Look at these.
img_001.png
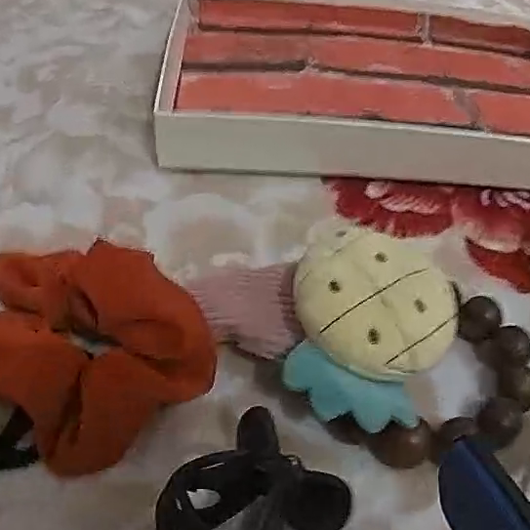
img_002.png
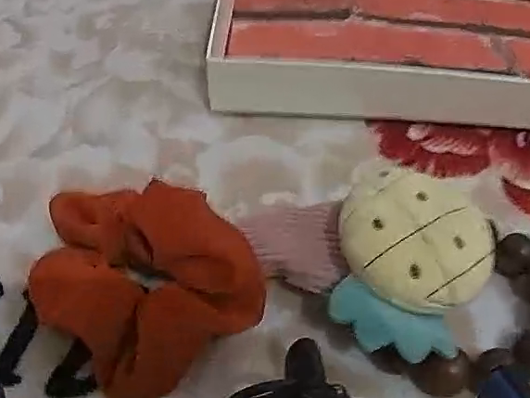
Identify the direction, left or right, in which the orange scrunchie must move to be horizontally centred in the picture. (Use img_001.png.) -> right
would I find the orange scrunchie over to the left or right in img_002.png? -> left
